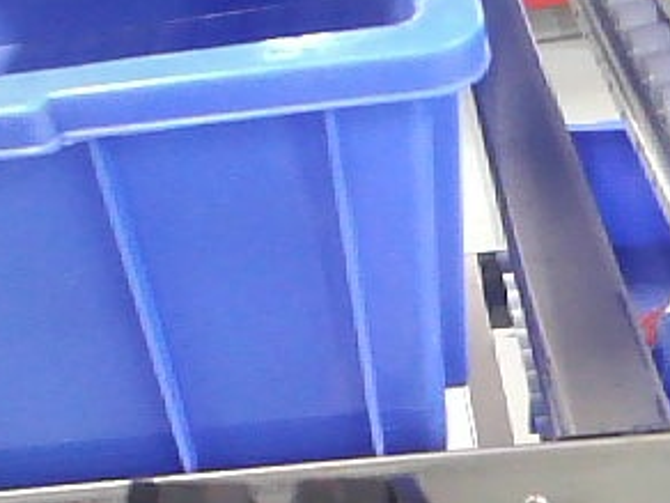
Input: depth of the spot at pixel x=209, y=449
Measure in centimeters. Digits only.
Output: 37.6
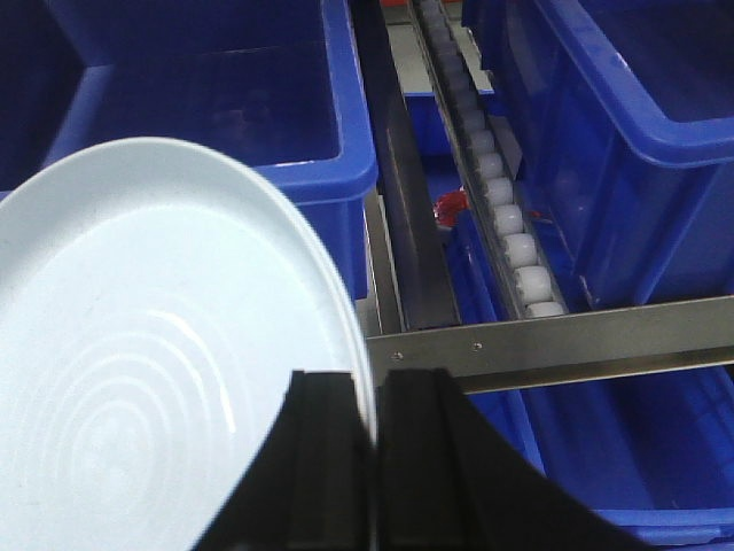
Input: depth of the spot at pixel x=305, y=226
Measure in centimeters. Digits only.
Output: 12.5
